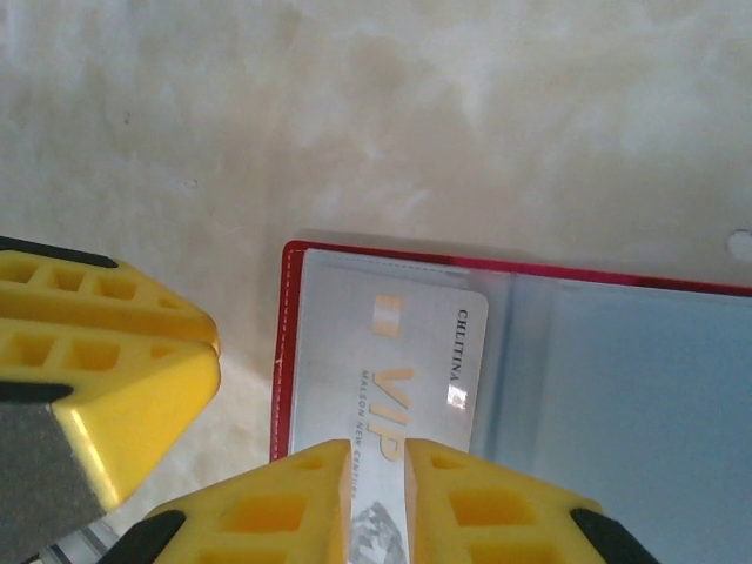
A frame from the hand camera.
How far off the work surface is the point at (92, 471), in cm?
7.1
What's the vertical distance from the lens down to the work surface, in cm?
11.9
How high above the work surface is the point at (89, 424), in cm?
7.4
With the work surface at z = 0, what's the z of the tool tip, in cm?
4.1
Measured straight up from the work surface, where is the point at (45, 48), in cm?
0.0
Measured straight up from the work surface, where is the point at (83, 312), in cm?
6.1
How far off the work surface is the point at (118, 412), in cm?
6.7
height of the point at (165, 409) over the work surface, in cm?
5.5
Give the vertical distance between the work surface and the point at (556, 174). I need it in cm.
0.0
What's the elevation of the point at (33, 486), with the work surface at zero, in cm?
7.9
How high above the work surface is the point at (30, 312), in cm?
7.1
